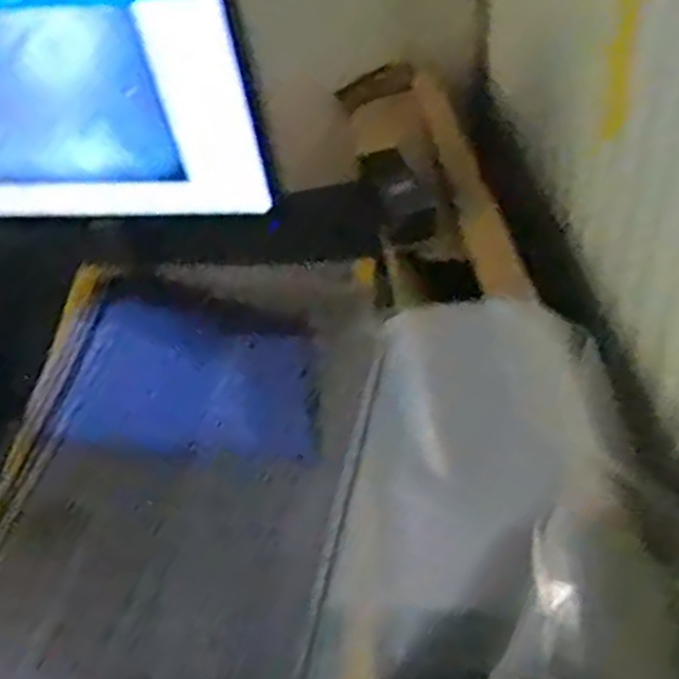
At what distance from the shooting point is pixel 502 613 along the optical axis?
643mm

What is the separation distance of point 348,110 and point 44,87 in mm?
566

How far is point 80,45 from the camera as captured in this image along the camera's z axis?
0.811 m

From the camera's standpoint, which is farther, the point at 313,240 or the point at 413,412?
the point at 313,240

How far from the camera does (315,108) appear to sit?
1.324m

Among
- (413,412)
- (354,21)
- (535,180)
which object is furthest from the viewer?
(354,21)

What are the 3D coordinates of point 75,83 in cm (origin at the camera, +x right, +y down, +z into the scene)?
(-27.4, -26.5, 84.9)

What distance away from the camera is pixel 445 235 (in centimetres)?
98.1

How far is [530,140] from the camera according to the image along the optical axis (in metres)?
1.203

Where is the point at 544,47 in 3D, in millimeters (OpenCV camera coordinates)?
(300, -426, 1167)

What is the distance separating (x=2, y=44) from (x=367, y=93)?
59.3 cm

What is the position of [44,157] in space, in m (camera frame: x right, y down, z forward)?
(-0.332, -0.205, 0.924)

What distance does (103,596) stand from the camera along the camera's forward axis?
72.6cm

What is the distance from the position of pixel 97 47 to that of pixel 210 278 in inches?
12.32

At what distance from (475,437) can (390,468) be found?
0.287 ft

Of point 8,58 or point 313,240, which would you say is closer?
point 8,58

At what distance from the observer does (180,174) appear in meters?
0.916

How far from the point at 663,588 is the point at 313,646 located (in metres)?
0.316

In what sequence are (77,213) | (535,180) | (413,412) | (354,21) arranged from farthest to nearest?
(354,21) → (535,180) → (77,213) → (413,412)

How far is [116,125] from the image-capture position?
879mm

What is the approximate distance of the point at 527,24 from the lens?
1161mm

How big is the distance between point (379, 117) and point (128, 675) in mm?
933
